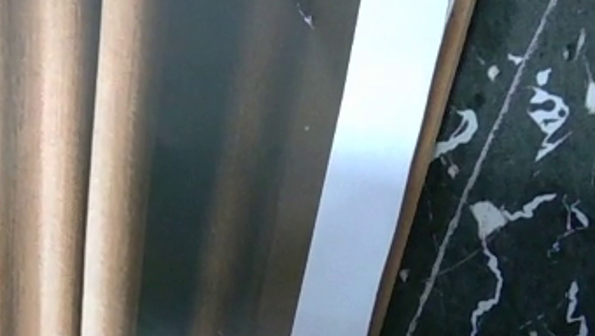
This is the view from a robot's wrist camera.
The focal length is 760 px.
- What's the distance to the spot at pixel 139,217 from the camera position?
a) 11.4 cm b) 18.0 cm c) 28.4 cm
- b)
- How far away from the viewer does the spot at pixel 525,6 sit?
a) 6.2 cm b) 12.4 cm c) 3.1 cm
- b)
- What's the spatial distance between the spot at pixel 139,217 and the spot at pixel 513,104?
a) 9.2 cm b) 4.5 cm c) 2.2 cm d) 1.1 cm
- a)
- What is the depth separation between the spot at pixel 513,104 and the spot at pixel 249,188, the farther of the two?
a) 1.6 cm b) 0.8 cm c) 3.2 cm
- c)
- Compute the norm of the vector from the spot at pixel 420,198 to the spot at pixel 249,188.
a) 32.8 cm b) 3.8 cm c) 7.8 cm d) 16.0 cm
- b)
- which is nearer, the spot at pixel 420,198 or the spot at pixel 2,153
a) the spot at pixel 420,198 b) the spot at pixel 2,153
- a)
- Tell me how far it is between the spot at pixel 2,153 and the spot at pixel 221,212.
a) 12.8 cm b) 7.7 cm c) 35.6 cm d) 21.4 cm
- b)
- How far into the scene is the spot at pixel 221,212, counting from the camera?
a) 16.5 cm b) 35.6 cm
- a)
